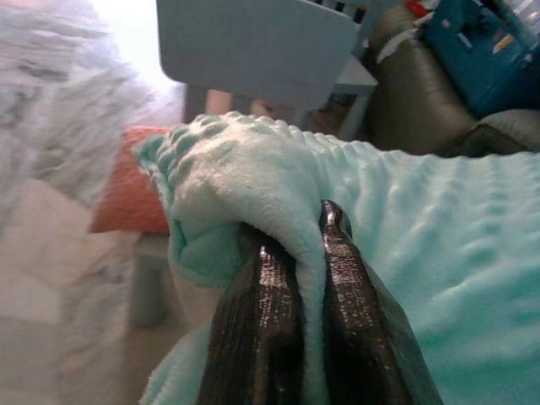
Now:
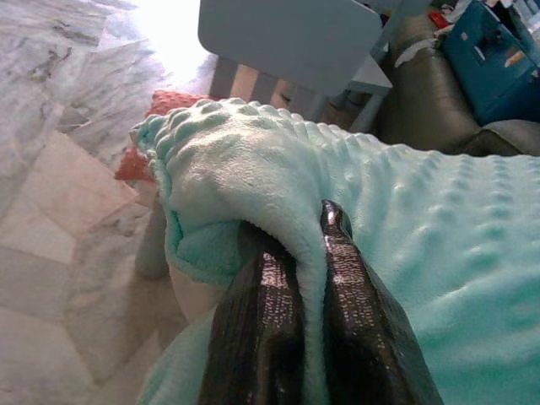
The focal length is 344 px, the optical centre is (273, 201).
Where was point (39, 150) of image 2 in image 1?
[13, 202]
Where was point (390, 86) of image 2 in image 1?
[375, 83]
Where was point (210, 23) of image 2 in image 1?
[171, 51]
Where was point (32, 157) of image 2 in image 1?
[7, 210]
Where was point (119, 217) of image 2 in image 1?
[106, 262]
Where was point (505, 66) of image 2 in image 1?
[494, 52]
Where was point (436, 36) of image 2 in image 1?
[416, 26]
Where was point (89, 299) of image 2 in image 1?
[81, 359]
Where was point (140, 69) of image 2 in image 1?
[114, 99]
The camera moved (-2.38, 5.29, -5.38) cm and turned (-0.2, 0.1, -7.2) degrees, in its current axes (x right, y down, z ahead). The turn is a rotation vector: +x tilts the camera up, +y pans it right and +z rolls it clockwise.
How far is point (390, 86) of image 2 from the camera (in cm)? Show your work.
Same point in image 1: (375, 83)
Lens distortion: small
Corrected for the turn = (375, 83) rotated by (0.2, -0.1, 7.2) degrees = (389, 95)
Parallax in y = 95 − 86 = 9 px, too small to triangulate
Depth by eye ≈ 123.1 cm
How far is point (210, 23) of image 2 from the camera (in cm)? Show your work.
Same point in image 1: (171, 51)
Lens distortion: small
Corrected for the turn = (171, 51) rotated by (0.2, -0.1, 7.2) degrees = (190, 38)
Parallax in x = 190 − 210 = -20 px
Pixels from centre = 190 − 273 = -83 px
Depth = (focal length × move right − pixels from centre × move ahead) ÷ parallax = (344 × (-2.38) − (-83) × (-5.38)) ÷ (-20) = (-818.72 − 446.54) ÷ (-20) = -1265.26 ÷ (-20) = 63.3 cm
